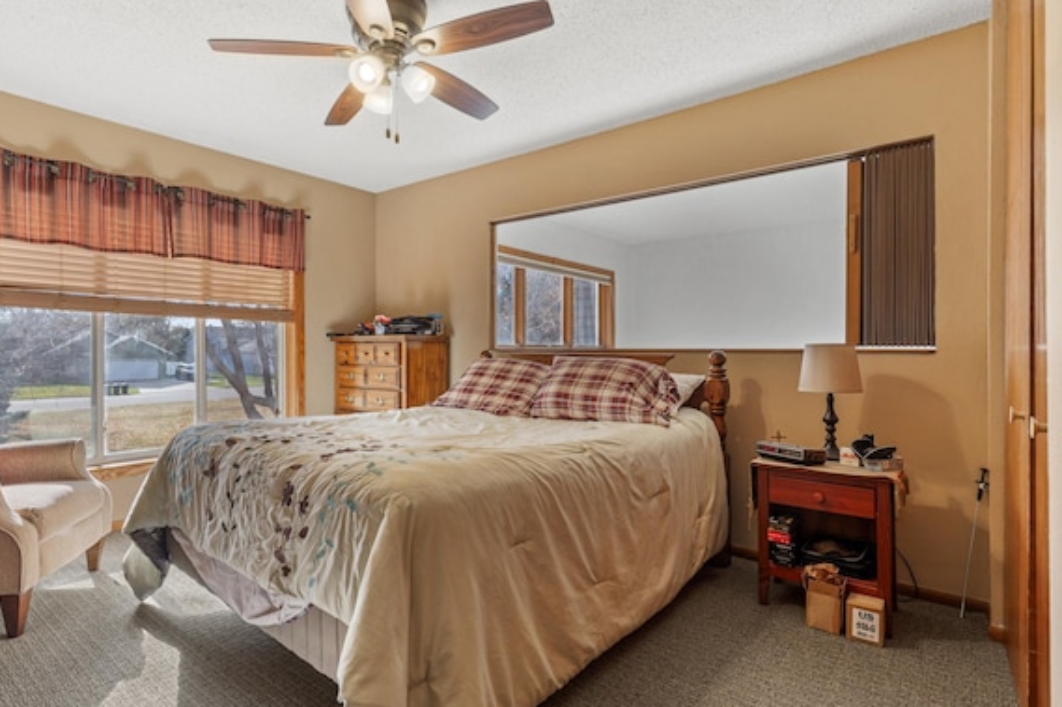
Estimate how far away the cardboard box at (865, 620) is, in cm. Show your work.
Endpoints: (865, 595), (865, 642)
Actual span ≈ 18.0 cm
Span in pixels = 642 − 595 = 47 px
Focal length ≈ 580 px
Distance = focal length × actual span ÷ span in pixels = 580 × 18.0 ÷ 47 = 222.1 cm
